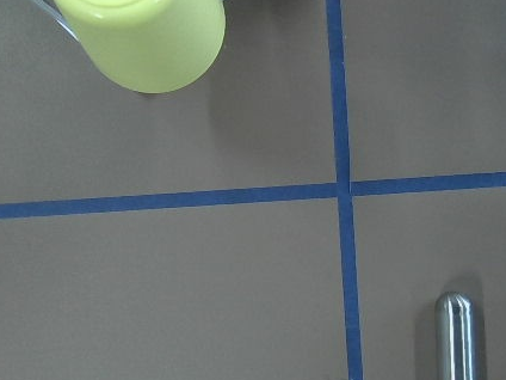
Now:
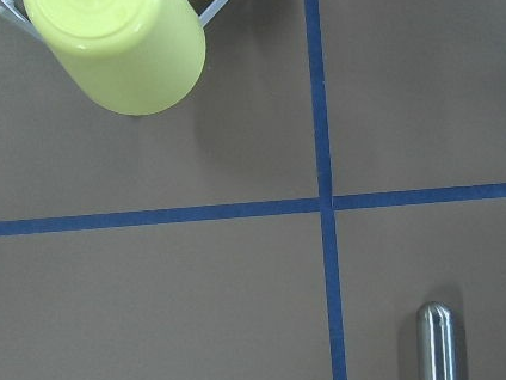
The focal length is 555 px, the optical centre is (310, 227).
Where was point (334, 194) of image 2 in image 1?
[352, 179]
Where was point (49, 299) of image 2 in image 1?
[58, 284]
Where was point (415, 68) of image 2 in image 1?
[438, 50]
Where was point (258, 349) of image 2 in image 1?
[272, 338]
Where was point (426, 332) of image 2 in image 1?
[445, 323]
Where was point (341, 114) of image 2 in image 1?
[361, 96]
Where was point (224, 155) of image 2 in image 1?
[240, 138]
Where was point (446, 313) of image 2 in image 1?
[467, 303]
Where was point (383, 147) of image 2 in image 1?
[404, 132]
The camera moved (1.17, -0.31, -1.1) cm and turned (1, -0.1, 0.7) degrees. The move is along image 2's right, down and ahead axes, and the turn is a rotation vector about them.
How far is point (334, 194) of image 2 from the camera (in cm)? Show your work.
Same point in image 1: (352, 179)
Lens distortion: small
Corrected for the turn = (352, 179) rotated by (-1, 0.1, -0.7) degrees = (352, 188)
Parallax in x = 352 - 334 = 18 px
Pixels from centre = 352 - 310 = 42 px
Depth = (focal length * move right - pixels from centre * move ahead) / parallax = (555 * 1.17 - 42 * (-1.1)) / 18 = (649.35 - (-46.2)) / 18 = 695.55 / 18 = 38.6 cm
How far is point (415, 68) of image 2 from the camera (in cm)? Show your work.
Same point in image 1: (438, 50)
Lens distortion: small
Corrected for the turn = (438, 50) rotated by (-1, 0.1, -0.7) degrees = (436, 59)
Parallax in x = 436 - 415 = 21 px
Pixels from centre = 436 - 310 = 126 px
Depth = (focal length * move right - pixels from centre * move ahead) / parallax = (555 * 1.17 - 126 * (-1.1)) / 21 = (649.35 - (-138.6)) / 21 = 787.95 / 21 = 37.5 cm
